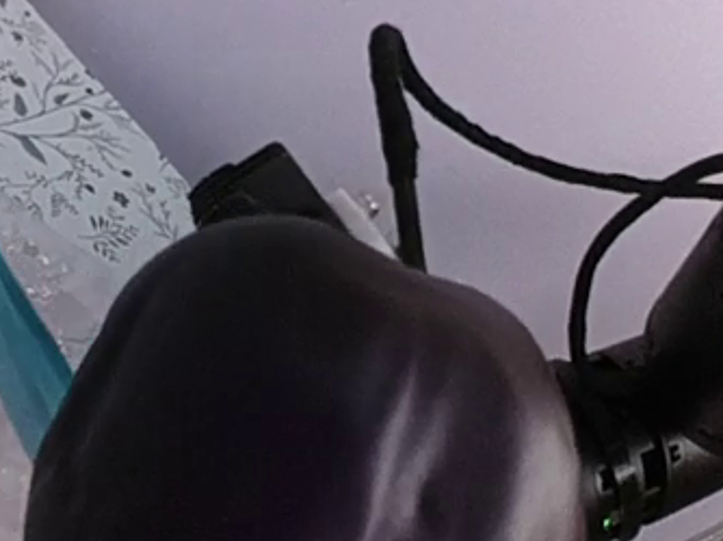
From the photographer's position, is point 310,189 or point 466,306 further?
point 310,189

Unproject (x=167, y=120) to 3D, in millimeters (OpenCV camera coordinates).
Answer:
(-206, -160, 757)

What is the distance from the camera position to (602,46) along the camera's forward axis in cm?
61.1

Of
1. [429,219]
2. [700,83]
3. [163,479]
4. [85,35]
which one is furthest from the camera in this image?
[85,35]

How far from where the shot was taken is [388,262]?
8.7 centimetres

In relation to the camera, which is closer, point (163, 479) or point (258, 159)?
point (163, 479)

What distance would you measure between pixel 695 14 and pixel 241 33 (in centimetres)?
43.4

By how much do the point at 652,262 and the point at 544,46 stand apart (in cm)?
22.5

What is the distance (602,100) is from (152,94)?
0.460 m

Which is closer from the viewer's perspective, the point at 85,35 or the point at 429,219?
the point at 429,219

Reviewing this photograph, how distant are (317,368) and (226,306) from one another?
0.013 m

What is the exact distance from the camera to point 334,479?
69 millimetres

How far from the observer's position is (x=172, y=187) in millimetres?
682

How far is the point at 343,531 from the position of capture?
6.8cm

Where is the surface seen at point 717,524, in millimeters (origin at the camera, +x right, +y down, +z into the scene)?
(400, 284, 731)

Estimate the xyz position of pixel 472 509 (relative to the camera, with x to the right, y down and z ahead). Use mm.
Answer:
(12, 25, 74)

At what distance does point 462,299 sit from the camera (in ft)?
0.287

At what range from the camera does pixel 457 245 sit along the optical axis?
71.2 cm

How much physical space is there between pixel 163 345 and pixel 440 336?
30 mm

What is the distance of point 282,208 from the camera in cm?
13.9

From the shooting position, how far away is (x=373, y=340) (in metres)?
0.076

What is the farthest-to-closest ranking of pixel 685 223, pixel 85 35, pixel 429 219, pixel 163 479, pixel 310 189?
pixel 85 35 > pixel 429 219 > pixel 685 223 > pixel 310 189 > pixel 163 479

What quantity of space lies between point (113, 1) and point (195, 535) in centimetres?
77.8
